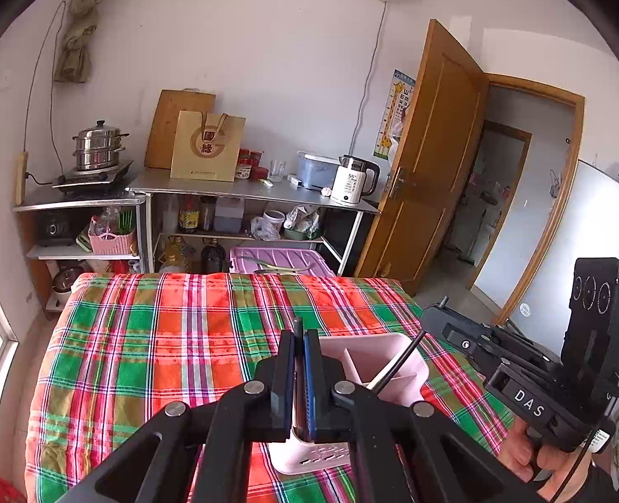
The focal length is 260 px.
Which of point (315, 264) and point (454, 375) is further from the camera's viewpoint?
point (315, 264)

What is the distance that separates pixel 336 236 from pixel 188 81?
1253 millimetres

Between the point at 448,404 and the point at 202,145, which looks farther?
the point at 202,145

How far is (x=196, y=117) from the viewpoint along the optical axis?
0.92 meters

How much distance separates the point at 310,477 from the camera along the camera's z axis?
203mm

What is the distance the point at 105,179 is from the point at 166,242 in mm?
571

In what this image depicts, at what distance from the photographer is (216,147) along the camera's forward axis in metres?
1.04

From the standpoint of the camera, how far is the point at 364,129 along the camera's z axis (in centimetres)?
154.2

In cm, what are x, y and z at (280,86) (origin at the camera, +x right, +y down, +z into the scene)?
(-15.5, -94.8, 123.0)

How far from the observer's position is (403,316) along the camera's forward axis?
1.781ft

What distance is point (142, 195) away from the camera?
2.737 ft

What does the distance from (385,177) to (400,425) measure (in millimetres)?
1784

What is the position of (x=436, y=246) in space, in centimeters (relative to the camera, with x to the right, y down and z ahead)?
(100.3, -5.7, 184.2)

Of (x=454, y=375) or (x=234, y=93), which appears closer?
(x=454, y=375)

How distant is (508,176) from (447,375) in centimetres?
348.0

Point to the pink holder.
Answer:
(367, 376)

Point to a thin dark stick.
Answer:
(298, 325)

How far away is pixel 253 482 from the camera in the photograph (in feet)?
0.60

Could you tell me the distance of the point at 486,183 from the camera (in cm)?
311.1

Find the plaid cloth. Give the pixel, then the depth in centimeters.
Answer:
[159, 354], 29.7 centimeters
